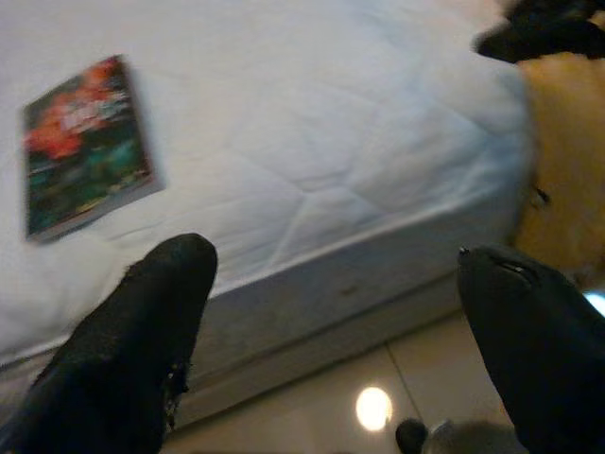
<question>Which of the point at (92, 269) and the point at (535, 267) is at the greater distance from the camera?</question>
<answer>The point at (92, 269)</answer>
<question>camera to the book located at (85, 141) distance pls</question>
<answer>Approx. 16.3 in</answer>
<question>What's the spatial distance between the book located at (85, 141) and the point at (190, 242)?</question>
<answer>Approx. 15.6 in</answer>
